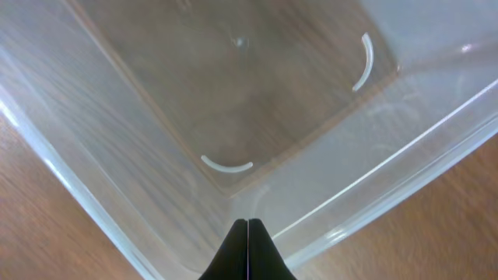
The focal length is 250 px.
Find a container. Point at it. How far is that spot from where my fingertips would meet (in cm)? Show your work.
Where the fingertips would meet: at (246, 231), depth: about 9.5 cm
Container: at (345, 159), depth: about 19.1 cm
Forward = object depth - fingertip depth = 19.1 - 9.5 = 9.6 cm
Right of the fingertips: about 7.5 cm
Down from the fingertips: about -1.9 cm
Straight-line distance = sqrt(forward^2 + right^2 + down^2) = sqrt(9.6^2 + 7.5^2 + (-1.9)^2) = 12.3 cm
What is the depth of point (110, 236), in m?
0.201
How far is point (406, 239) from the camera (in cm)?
19.7
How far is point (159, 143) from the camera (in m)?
0.191
